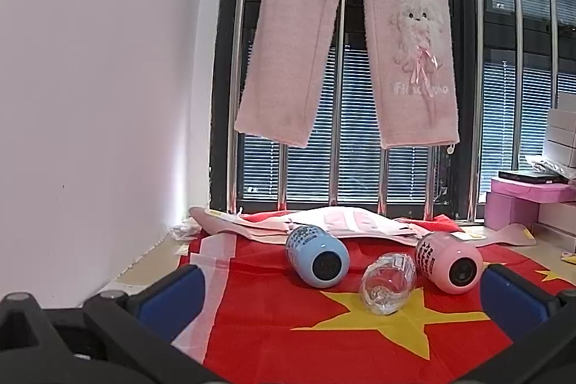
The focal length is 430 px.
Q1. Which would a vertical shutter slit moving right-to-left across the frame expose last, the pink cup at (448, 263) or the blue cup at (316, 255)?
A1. the blue cup

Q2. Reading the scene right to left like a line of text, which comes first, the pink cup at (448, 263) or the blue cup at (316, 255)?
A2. the pink cup

